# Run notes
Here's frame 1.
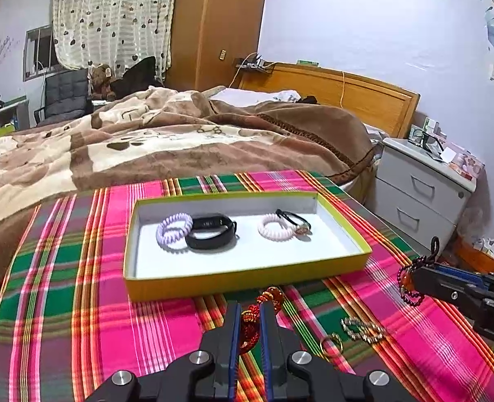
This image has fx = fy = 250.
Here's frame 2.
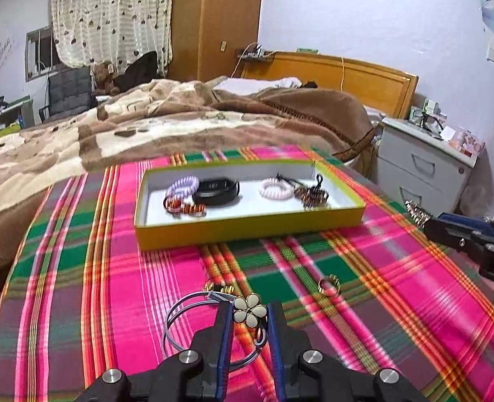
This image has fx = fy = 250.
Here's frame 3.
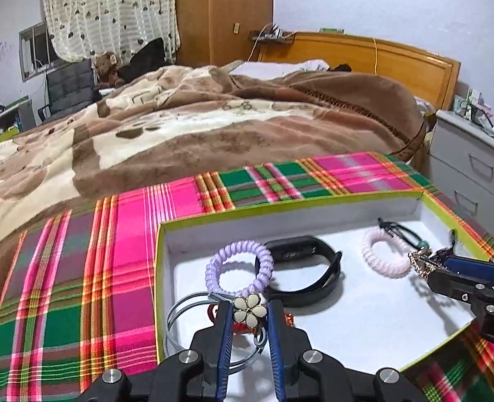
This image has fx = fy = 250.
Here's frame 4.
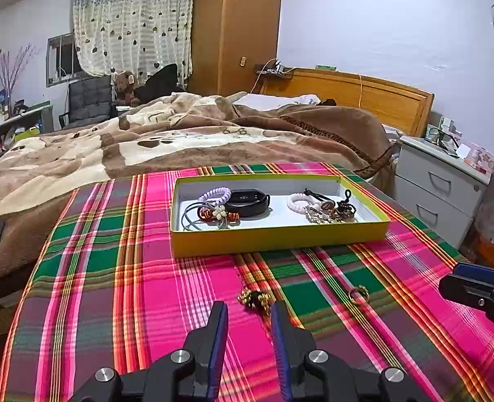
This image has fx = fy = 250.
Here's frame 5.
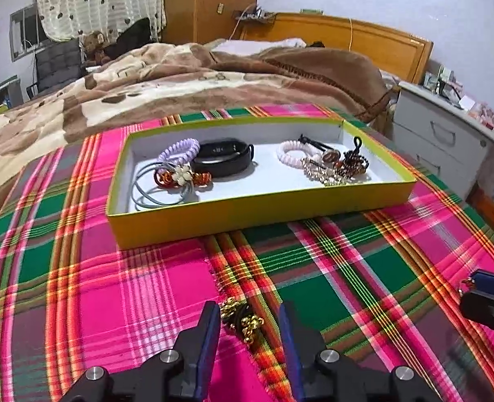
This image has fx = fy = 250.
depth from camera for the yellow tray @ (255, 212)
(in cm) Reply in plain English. 18.3 cm from the camera.
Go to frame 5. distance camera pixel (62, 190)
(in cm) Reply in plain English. Roughly 22.9 cm.
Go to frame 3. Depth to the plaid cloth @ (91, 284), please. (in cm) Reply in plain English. It's roughly 17.4 cm from the lens.
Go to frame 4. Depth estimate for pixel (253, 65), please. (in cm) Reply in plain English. The camera is 200.4 cm from pixel (253, 65).
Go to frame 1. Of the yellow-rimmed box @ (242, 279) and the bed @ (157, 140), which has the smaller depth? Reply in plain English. The yellow-rimmed box, by the look of it.
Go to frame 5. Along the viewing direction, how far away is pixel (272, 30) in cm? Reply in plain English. 156.2 cm, roughly.
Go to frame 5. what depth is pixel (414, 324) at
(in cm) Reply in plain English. Its depth is about 12.9 cm.
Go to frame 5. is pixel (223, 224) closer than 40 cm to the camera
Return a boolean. true
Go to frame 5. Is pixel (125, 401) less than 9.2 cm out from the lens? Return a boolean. true
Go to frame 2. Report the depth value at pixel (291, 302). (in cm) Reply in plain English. 20.7 cm, roughly.
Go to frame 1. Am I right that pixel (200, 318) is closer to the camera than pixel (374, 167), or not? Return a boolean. true
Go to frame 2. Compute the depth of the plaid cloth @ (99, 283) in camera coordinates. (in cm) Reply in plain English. About 20.4 cm.
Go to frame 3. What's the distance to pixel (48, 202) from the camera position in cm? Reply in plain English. Roughly 38.6 cm from the viewpoint.
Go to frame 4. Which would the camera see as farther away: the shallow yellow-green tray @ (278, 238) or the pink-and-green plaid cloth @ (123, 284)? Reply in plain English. The shallow yellow-green tray is further.
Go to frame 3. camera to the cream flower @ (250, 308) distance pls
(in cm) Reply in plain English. Maybe 11.2 cm.
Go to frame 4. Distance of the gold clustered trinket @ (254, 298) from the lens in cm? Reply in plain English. Approximately 20.4 cm.
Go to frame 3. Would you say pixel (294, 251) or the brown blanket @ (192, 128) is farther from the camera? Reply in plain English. the brown blanket @ (192, 128)
